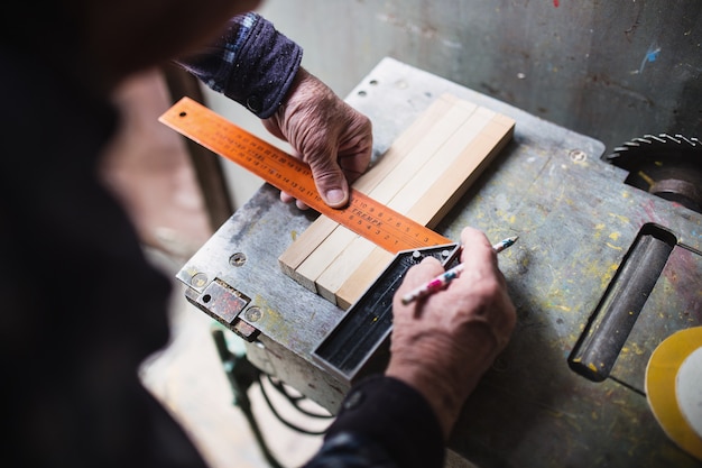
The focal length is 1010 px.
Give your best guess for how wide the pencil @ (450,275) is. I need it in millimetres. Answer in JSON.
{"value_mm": 8}
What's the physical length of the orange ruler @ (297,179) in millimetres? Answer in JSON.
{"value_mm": 269}
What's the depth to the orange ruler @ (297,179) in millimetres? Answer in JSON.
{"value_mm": 881}
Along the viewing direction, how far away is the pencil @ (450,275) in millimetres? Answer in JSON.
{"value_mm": 757}
